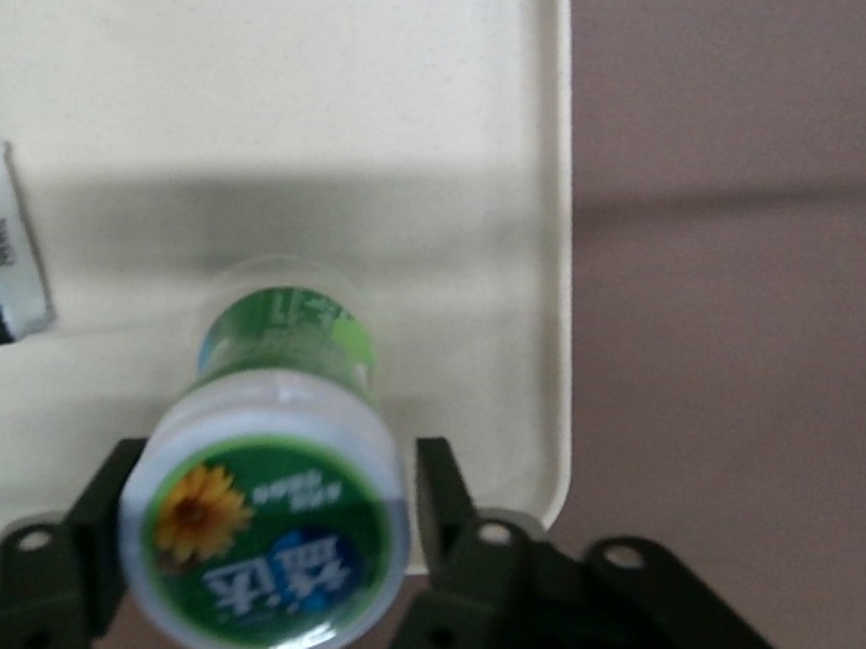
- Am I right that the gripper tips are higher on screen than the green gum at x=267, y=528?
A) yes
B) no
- A
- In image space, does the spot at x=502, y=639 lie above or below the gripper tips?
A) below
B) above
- A
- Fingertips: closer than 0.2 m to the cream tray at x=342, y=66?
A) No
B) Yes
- B
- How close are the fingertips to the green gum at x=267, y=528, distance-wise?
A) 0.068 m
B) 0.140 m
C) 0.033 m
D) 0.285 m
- C
